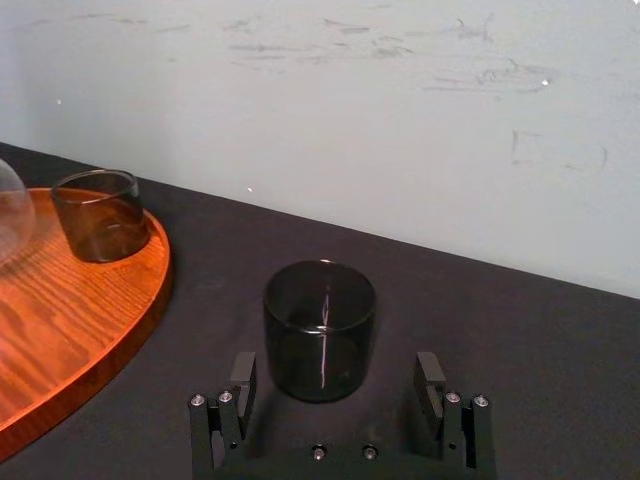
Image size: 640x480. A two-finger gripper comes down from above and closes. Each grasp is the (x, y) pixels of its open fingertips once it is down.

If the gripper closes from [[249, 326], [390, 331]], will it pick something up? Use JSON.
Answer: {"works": true}

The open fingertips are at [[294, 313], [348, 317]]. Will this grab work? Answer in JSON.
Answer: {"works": false, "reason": "too_narrow"}

